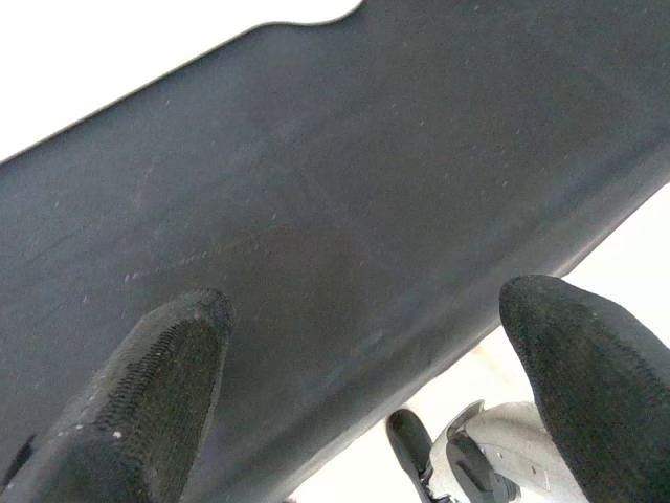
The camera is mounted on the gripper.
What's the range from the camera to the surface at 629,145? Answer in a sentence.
It's roughly 20.3 cm from the lens.
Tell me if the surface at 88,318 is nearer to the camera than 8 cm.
No.
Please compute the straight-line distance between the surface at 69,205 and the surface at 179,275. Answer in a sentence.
The distance is about 6.3 cm.
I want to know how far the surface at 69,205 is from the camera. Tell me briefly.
Looks like 18.7 cm.
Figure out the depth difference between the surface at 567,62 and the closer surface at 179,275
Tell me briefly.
Just about 5.1 cm.
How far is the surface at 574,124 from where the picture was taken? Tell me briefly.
20.8 cm, roughly.
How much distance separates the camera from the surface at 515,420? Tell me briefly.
Maybe 35.1 cm.
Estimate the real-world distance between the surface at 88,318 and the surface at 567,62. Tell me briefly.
Estimated: 26.0 cm.
